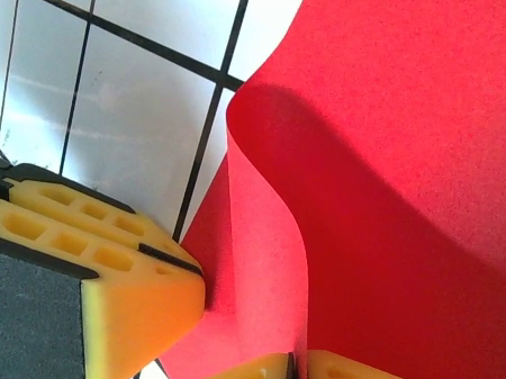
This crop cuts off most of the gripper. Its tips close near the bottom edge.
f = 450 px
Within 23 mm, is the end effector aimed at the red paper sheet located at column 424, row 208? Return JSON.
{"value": false}

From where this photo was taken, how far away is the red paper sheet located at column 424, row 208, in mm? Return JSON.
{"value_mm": 91}

